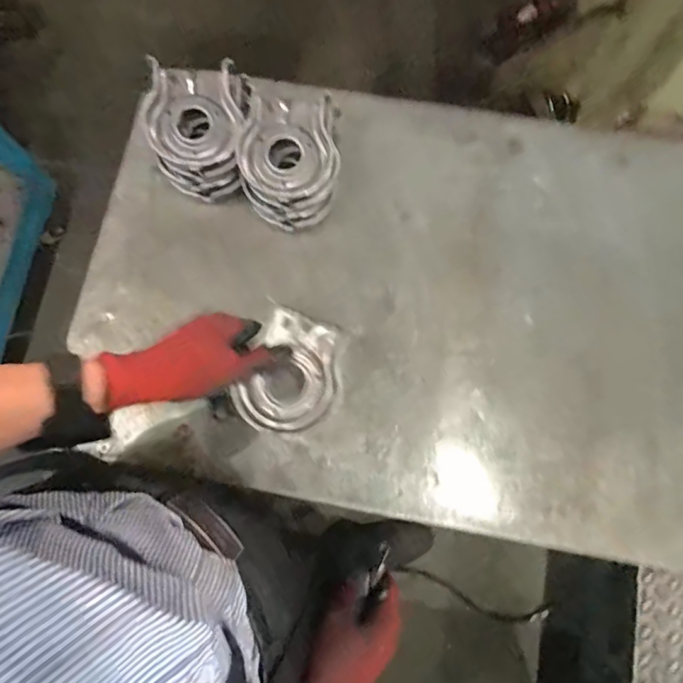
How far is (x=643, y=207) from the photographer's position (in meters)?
0.60

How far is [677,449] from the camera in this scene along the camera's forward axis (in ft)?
1.73

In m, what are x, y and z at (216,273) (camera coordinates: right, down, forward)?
(-0.148, -0.080, 0.582)

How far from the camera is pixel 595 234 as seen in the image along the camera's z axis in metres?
0.59

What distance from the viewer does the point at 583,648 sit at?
41.02 inches

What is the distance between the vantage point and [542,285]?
0.57 metres

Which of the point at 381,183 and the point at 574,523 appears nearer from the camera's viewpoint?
the point at 574,523

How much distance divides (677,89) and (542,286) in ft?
0.99

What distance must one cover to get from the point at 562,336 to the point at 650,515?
0.20m

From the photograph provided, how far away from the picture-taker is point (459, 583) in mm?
1260

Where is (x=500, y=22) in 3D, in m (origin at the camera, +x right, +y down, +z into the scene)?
(0.481, -0.964, 1.481)

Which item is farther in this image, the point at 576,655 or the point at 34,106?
the point at 34,106

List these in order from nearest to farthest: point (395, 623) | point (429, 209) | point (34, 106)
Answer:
point (395, 623) < point (429, 209) < point (34, 106)

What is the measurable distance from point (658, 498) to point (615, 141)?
431mm

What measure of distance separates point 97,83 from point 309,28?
0.80m

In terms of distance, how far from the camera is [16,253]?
1.23m

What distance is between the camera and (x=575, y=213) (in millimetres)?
595

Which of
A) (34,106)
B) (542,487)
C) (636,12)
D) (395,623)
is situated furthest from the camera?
(34,106)

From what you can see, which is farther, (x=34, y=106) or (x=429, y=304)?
(x=34, y=106)

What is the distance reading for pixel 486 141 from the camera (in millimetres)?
614

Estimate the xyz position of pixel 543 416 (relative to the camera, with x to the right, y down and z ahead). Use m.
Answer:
(0.222, 0.082, 0.539)

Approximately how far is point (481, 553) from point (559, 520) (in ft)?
2.83

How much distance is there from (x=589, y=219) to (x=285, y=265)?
37.2cm
